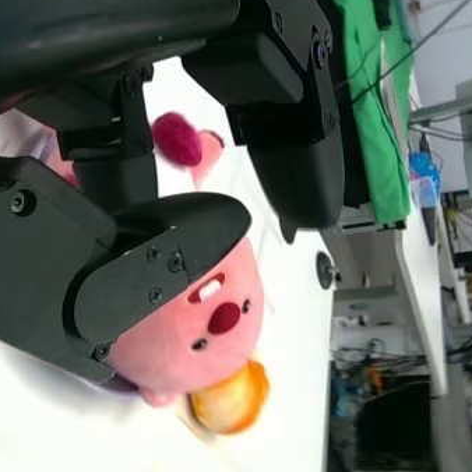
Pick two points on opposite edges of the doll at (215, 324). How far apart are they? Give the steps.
True span ≈ 9.7 cm
Endpoints: (138, 386), (261, 288)
Apparent span = √((261 - 138)² + (386 - 288)²) = 157 px
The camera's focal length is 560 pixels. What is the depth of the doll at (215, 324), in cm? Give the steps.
Distance = focal length · true span / apparent span = 560 · 9.7 / 157 = 34.6 cm
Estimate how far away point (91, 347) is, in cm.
9.9
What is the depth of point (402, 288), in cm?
134.1
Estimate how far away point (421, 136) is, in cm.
177.1
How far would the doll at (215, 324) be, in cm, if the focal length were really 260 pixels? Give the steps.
Distance = focal length · true span / apparent span = 260 · 9.7 / 157 = 16.1 cm
